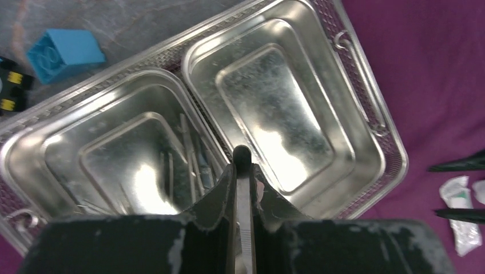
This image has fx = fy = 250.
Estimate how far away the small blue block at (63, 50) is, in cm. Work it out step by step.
Physical span ≈ 6.1 cm
Edge pixels: (30, 63), (95, 39)
Apparent span = √((95 - 30)² + (63 - 39)²) = 69 px
Depth = focal length × physical span / apparent span = 250 × 6.1 / 69 = 22.1 cm
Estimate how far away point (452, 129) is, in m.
0.400
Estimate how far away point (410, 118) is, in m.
0.373
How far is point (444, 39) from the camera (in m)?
0.383
